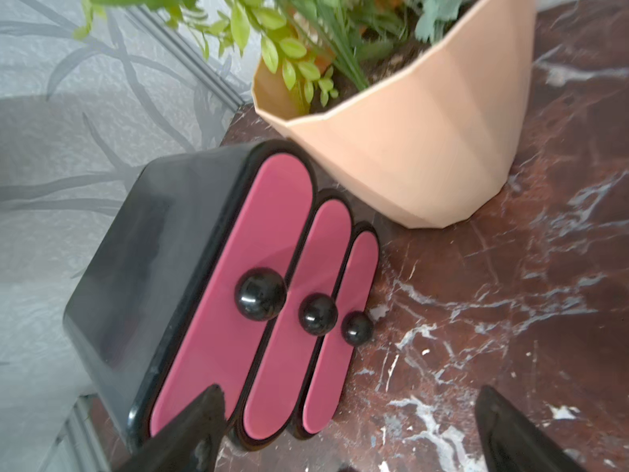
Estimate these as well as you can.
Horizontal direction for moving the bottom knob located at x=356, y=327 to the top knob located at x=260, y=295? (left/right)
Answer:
left
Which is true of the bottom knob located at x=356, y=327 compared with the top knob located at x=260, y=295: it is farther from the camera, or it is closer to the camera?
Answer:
farther
